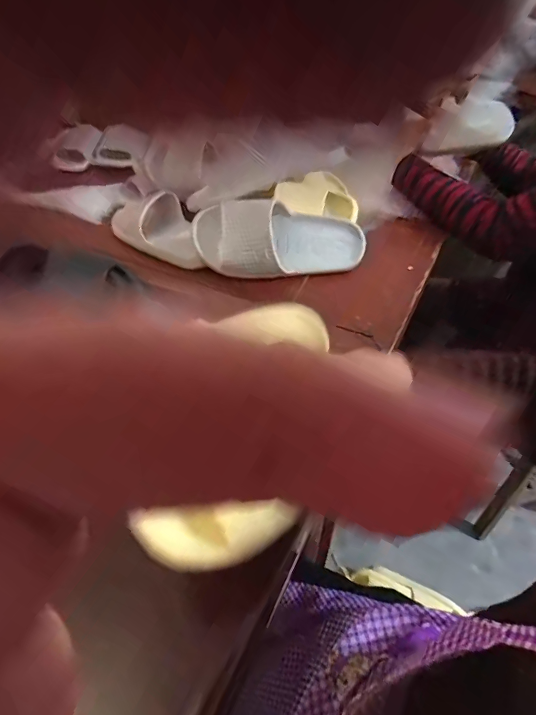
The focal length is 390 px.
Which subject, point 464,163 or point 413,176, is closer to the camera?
point 413,176

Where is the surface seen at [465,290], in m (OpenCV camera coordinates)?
(0.410, -0.138, 0.805)

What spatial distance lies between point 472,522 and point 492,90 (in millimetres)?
1812

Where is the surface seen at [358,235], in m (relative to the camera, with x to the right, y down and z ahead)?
(0.142, -0.191, 0.608)

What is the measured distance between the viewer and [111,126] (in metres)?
0.985

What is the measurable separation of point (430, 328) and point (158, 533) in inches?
31.40

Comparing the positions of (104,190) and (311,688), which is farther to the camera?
(104,190)

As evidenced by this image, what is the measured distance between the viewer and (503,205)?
637 millimetres

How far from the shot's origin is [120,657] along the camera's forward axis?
44.5 cm

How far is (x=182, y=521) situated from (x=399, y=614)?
1.144ft

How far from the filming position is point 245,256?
572mm

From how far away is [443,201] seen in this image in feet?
2.515

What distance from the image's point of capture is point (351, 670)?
0.460m

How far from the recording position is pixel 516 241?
67.7 centimetres

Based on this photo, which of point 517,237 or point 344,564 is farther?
point 344,564

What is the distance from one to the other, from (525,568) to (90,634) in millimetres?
1161

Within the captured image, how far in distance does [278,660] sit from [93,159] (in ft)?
3.645

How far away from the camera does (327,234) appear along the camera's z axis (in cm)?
61.3

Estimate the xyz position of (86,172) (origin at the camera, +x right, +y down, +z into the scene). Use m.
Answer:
(-0.453, -0.462, 0.969)

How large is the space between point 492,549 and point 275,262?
111.4 cm

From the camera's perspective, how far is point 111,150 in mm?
966

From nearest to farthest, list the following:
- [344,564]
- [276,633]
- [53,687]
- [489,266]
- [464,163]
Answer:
1. [53,687]
2. [276,633]
3. [489,266]
4. [464,163]
5. [344,564]

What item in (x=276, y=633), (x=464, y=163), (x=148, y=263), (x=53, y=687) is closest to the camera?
(x=53, y=687)
